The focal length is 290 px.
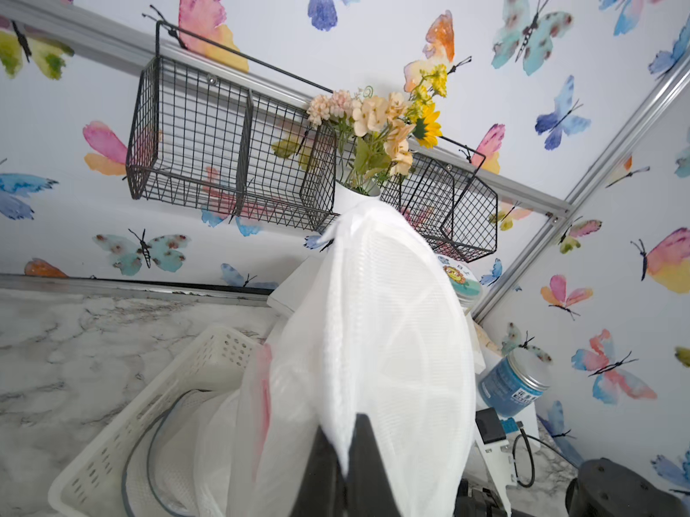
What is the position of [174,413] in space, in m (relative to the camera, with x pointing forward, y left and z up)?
(0.413, 0.248, -0.211)

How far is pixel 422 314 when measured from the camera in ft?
0.456

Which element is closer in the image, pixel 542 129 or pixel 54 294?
pixel 54 294

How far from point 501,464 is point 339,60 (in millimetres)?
535

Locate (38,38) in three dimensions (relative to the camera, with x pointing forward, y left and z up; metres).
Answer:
(0.342, 0.364, 0.245)

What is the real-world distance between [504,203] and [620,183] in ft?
0.810

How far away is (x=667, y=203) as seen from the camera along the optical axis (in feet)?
1.969

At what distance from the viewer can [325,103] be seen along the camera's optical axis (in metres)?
0.412

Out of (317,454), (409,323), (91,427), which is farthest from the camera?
(91,427)

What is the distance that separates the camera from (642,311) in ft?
2.001

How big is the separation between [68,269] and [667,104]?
3.990 feet

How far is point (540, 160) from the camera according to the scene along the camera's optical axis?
65.3 centimetres

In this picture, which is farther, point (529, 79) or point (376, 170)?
point (529, 79)

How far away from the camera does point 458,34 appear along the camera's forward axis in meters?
0.468

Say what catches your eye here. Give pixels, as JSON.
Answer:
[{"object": "mesh", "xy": [392, 336]}]

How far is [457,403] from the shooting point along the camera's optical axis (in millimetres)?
138

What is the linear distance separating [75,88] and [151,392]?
0.387 meters

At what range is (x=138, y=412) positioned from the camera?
1.170 feet
